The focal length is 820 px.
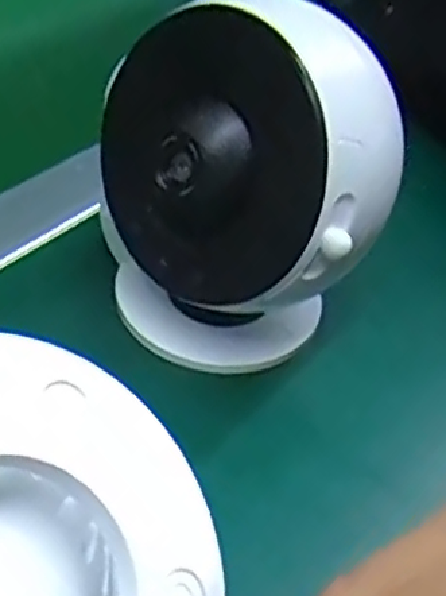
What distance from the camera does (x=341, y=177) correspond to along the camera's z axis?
25.9cm

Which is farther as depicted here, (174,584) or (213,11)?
(213,11)

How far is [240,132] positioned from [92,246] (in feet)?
0.309

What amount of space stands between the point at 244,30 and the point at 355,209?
0.213ft

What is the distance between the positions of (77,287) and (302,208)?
113 mm

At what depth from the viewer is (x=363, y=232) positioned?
0.271 m

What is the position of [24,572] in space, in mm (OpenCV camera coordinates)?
(-35, 49, 141)

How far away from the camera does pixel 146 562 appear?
0.456 ft

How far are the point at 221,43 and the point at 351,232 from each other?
0.072m

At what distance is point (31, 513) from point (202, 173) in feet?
0.502

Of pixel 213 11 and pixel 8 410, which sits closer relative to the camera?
pixel 8 410

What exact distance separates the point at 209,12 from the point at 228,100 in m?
0.028

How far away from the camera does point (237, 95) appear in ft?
0.877

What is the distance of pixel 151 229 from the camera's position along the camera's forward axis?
0.299 m

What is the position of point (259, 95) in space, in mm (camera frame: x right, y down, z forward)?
(11, -62, 262)

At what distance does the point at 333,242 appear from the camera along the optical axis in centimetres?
26.4

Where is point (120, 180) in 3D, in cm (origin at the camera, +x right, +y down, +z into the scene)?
(-3.8, -4.3, 30.4)

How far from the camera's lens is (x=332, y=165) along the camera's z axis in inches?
10.07

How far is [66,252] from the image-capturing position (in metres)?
0.329

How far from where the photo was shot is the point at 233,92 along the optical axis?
0.268 meters
